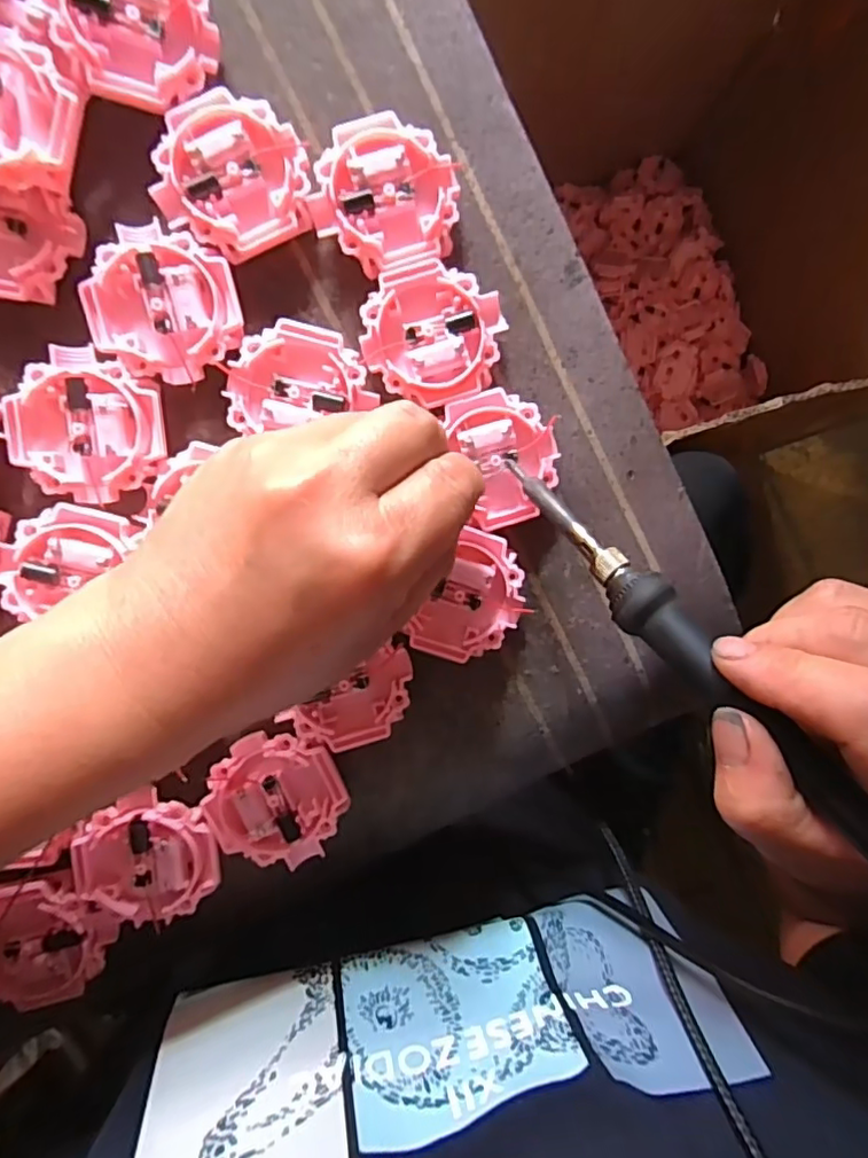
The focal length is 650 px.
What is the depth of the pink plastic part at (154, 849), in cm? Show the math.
Endpoints: (70, 854), (219, 854)
Physical size ≈ 5.9 cm
Size in the image = 219 - 70 = 149 px
Distance from the camera = focal length × physical size / size in the image = 650 × 5.9 / 149 = 25.7 cm
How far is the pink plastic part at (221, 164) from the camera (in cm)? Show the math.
Endpoints: (227, 89), (228, 260)
Physical size ≈ 6.3 cm
Size in the image = √((228 - 227)² + (260 - 89)²) = 171 px
Distance from the camera = focal length × physical size / size in the image = 650 × 6.3 / 171 = 23.9 cm
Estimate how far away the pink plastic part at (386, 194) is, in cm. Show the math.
Endpoints: (376, 113), (376, 278)
Physical size ≈ 6.3 cm
Size in the image = 278 - 113 = 165 px
Distance from the camera = focal length × physical size / size in the image = 650 × 6.3 / 165 = 24.8 cm
